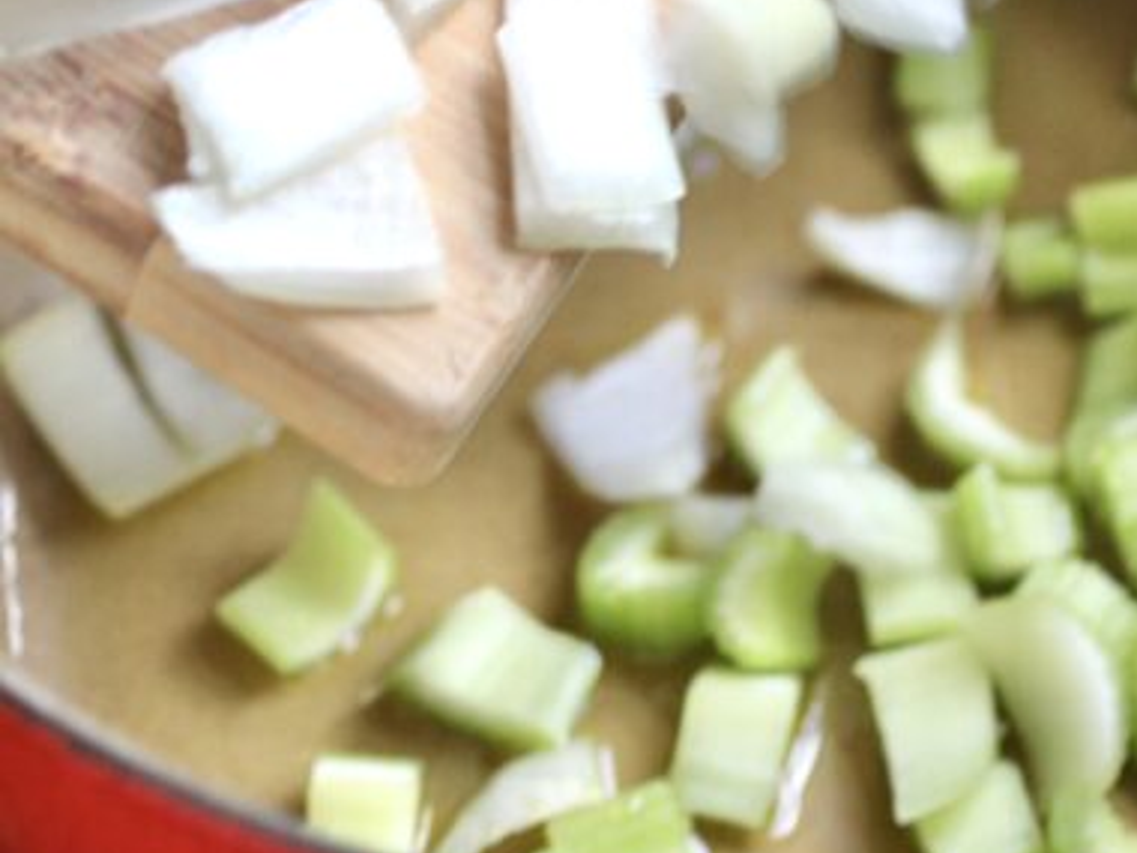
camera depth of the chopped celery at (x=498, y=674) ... 39.0 centimetres
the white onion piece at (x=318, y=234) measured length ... 2.4 centimetres
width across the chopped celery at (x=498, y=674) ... 1.4 centimetres
